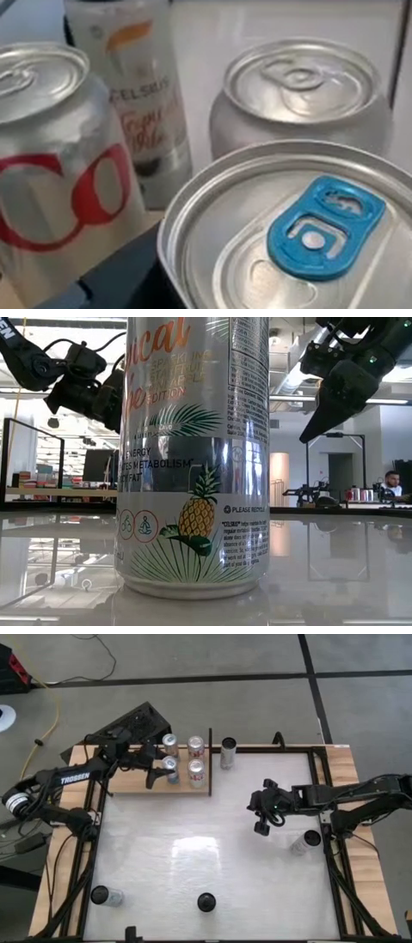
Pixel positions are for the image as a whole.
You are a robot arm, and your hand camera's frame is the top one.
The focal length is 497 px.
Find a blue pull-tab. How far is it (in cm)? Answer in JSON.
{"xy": [315, 265], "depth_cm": 8.2}
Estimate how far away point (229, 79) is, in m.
0.17
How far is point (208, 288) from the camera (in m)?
0.08
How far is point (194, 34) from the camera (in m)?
0.59
